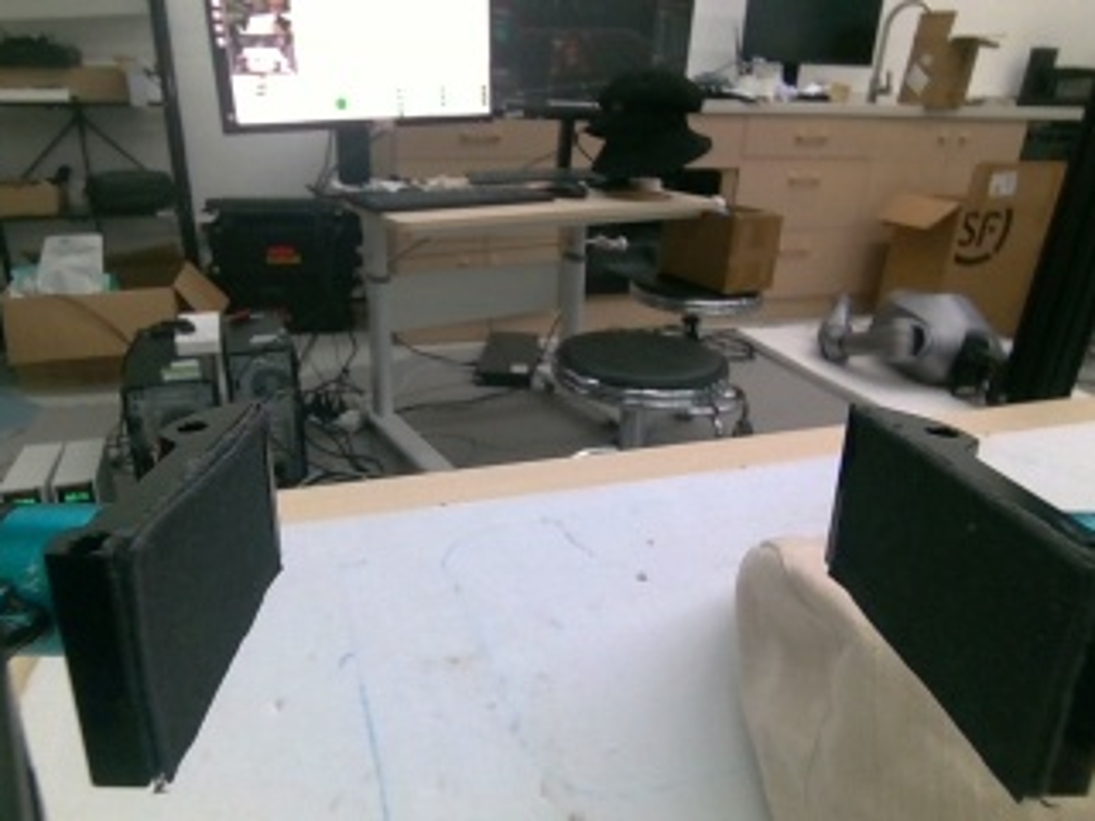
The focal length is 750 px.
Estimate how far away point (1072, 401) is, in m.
0.632
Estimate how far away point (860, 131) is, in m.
2.860
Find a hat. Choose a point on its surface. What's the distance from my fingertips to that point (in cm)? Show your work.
Where the fingertips would meet: pixel (546, 458), depth ≈ 11.4 cm
Hat: pixel (651, 97), depth ≈ 160.0 cm
Ahead = object depth − fingertip depth = 160.0 − 11.4 = 148.6 cm
Right of the fingertips ≈ 35.5 cm
Down from the fingertips ≈ -68.3 cm
Straight-line distance = √(ahead² + right² + down²) = √(148.6² + 35.5² + (-68.3)²) = 167.4 cm
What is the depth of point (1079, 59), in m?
3.505
